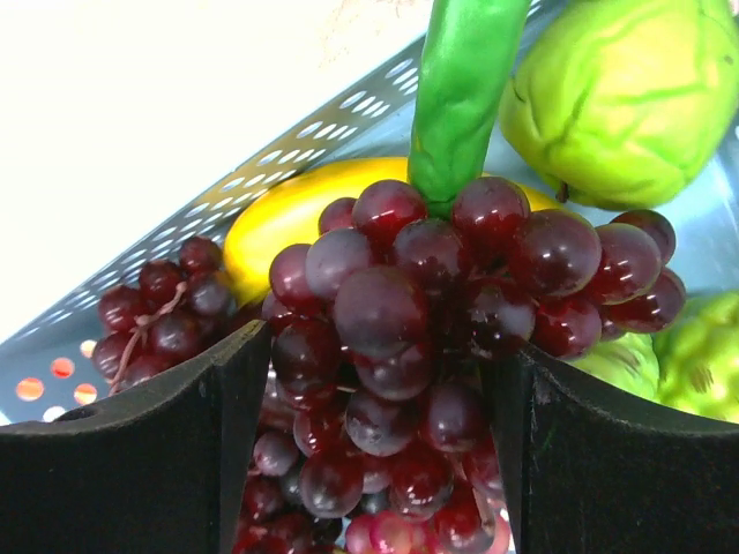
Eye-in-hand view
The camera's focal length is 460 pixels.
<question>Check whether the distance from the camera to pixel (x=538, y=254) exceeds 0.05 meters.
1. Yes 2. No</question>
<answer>1.</answer>
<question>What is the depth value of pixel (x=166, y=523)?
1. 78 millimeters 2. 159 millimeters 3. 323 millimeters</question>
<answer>1.</answer>
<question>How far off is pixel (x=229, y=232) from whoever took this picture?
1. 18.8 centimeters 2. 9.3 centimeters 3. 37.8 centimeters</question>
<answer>1.</answer>
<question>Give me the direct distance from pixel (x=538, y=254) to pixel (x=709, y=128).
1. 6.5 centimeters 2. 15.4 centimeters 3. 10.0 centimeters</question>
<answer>1.</answer>
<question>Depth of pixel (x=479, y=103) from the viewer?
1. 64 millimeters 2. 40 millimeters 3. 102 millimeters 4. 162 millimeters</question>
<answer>3.</answer>
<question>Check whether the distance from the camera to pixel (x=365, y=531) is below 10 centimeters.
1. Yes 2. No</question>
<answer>2.</answer>
